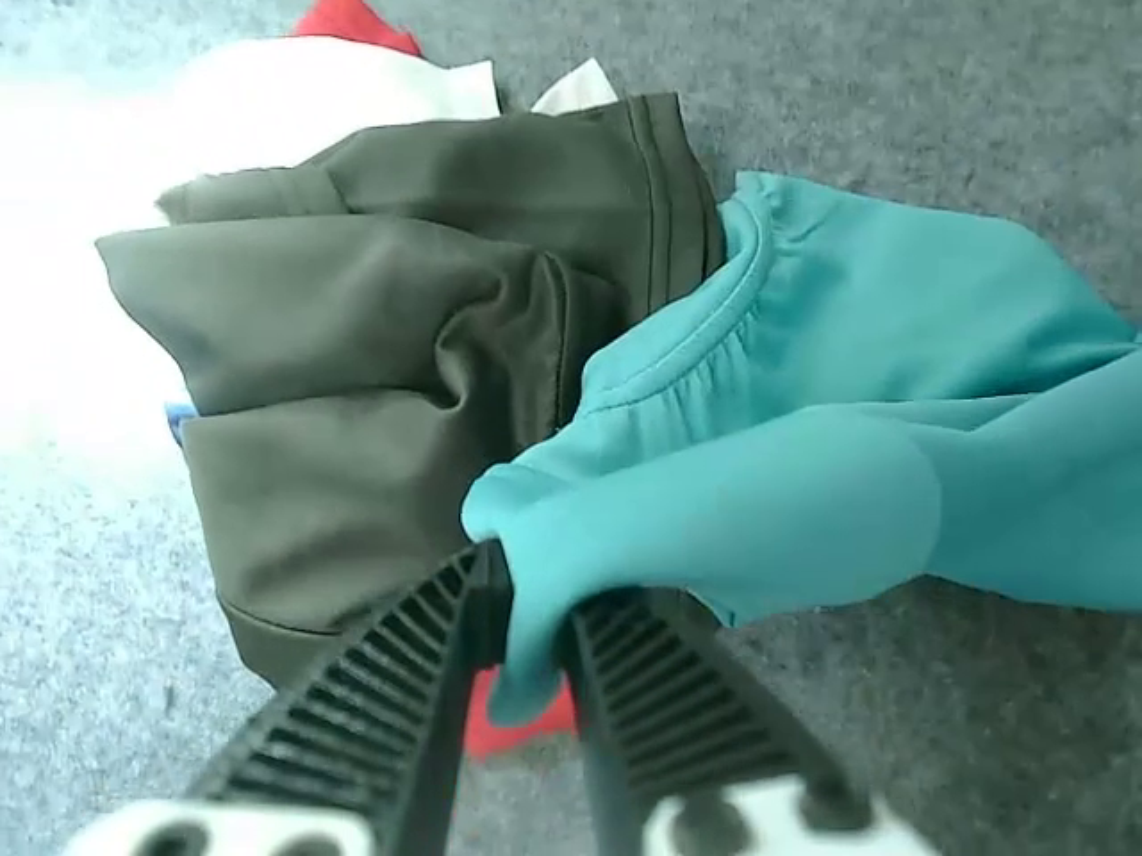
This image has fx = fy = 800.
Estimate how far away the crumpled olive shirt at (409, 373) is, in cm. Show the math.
Physical span ≈ 17.3 cm
Opposite edges: (185, 451), (701, 272)
Span in pixels = √((701 − 185)² + (451 − 272)²) = 546 px
Depth = focal length × physical span / span in pixels = 800 × 17.3 / 546 = 25.3 cm
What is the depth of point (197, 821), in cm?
7.2
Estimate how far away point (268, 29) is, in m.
0.389
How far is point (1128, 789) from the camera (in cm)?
26.1
